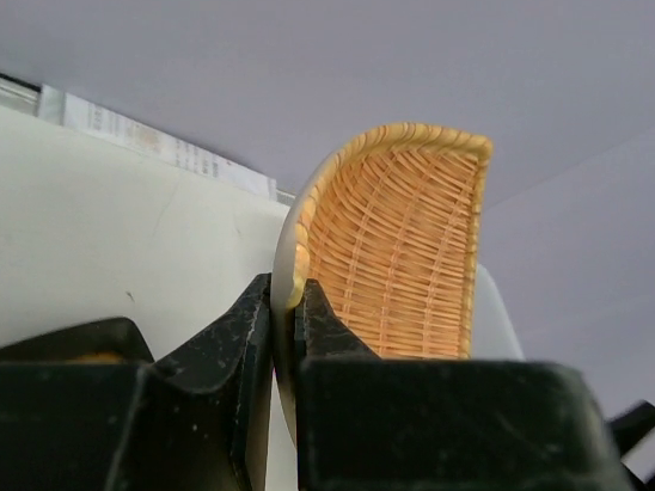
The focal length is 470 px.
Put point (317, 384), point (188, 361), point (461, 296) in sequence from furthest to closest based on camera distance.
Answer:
point (461, 296) → point (188, 361) → point (317, 384)

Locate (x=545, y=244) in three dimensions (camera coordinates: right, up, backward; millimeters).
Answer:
(379, 2, -831)

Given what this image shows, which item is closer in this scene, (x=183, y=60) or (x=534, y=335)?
(x=183, y=60)

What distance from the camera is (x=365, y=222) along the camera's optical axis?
0.701ft

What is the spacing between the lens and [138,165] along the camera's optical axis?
493 mm

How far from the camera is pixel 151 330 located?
0.42 m

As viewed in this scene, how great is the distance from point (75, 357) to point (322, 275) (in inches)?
9.75

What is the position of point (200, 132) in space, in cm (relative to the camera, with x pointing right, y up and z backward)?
(-15.9, 14.1, -57.4)

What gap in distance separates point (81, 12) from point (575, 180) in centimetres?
77.5

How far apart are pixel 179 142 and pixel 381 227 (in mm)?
420

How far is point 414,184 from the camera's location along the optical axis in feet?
0.76

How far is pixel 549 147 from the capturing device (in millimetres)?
764

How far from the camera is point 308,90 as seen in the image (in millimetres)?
548

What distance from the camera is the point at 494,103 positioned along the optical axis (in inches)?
25.10

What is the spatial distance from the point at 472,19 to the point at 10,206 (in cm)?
48.5

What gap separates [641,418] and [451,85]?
40.6 cm

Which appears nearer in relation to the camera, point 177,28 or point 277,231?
point 177,28

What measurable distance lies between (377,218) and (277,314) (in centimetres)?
10.9

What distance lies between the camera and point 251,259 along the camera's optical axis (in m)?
0.56

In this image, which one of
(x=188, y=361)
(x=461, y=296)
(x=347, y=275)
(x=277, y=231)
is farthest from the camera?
(x=277, y=231)

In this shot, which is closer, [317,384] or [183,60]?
[317,384]

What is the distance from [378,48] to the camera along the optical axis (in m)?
0.51

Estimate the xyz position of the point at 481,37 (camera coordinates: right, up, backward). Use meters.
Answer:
(0.172, 0.233, -0.527)
